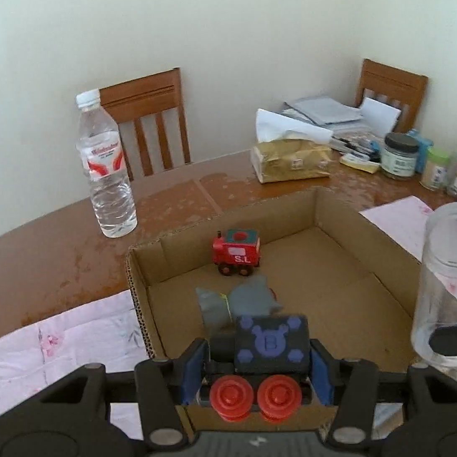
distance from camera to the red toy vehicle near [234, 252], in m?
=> That's 0.328 m.
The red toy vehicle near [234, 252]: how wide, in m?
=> It's about 0.052 m across.
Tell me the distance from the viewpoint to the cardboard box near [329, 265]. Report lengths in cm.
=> I'd estimate 36.2 cm.
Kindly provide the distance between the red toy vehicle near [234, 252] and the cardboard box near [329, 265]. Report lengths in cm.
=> Looks like 11.5 cm.
